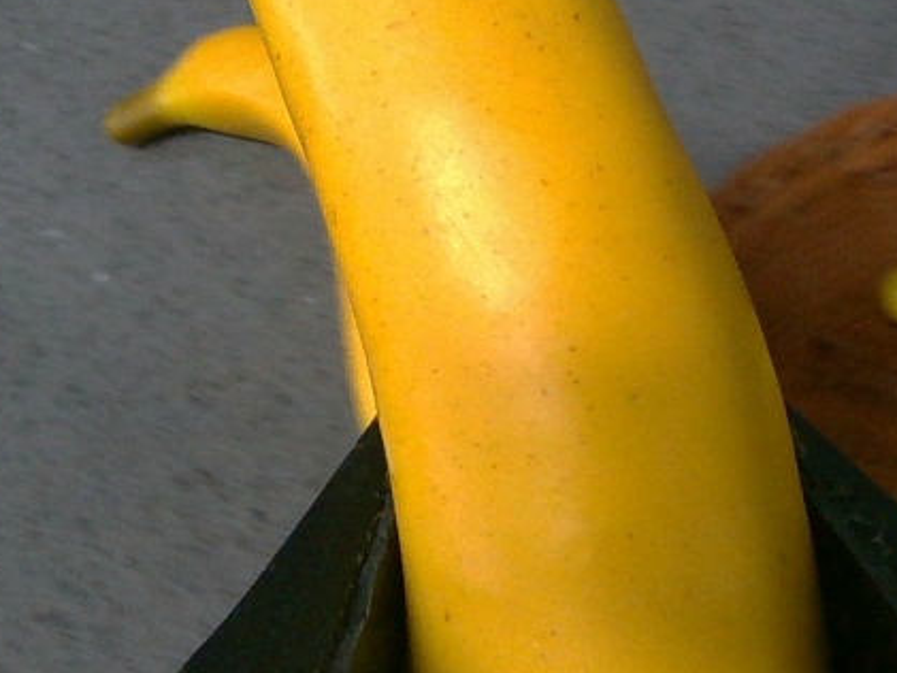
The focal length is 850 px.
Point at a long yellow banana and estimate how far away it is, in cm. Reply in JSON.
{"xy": [604, 537], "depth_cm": 6.6}
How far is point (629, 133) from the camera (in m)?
0.076
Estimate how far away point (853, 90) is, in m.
0.276
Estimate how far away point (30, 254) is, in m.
0.293
